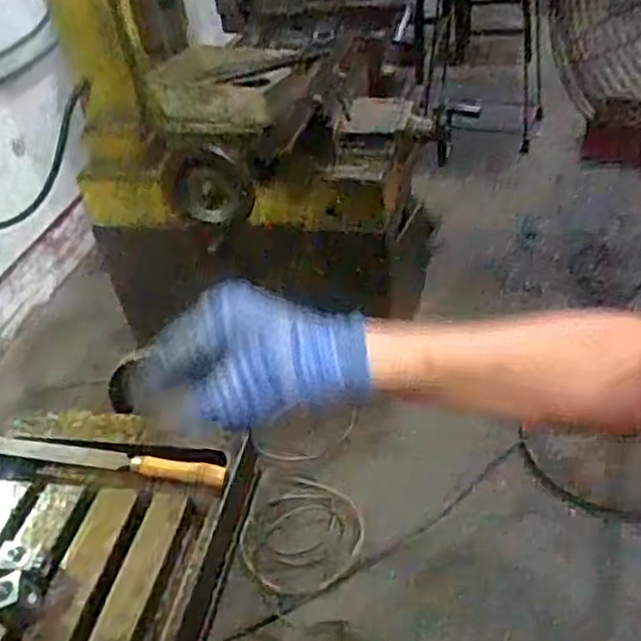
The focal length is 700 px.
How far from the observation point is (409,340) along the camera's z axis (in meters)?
0.420

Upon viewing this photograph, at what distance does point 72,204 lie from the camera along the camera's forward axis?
2.528 meters

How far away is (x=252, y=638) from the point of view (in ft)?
4.376

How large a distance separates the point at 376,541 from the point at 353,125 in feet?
3.122

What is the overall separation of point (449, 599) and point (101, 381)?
1.385 m

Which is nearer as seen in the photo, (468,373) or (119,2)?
(468,373)

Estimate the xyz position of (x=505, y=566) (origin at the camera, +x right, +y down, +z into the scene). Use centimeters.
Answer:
(40.6, 53.7, 148.4)

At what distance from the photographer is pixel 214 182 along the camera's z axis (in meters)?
1.242

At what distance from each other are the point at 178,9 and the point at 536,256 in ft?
4.176

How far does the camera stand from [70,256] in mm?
2644

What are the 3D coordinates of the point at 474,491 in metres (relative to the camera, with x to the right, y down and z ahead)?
(0.351, 0.389, 1.555)

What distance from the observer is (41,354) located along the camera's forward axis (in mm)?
2280

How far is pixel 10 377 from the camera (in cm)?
216.1

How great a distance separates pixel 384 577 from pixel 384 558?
0.041 metres

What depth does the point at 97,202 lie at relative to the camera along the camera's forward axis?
1.830 meters

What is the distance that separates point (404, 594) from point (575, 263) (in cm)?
139.2

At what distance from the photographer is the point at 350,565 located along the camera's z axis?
4.954 ft

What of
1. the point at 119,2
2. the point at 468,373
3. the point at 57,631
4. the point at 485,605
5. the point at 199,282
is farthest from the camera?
the point at 199,282

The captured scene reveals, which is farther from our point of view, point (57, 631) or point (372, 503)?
point (372, 503)

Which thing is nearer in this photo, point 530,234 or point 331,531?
point 331,531

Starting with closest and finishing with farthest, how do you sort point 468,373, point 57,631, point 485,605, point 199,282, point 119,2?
point 468,373, point 57,631, point 485,605, point 119,2, point 199,282

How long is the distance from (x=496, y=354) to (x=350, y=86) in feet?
4.416

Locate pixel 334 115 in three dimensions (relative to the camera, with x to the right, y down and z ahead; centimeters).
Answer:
(3.3, -45.4, 161.2)
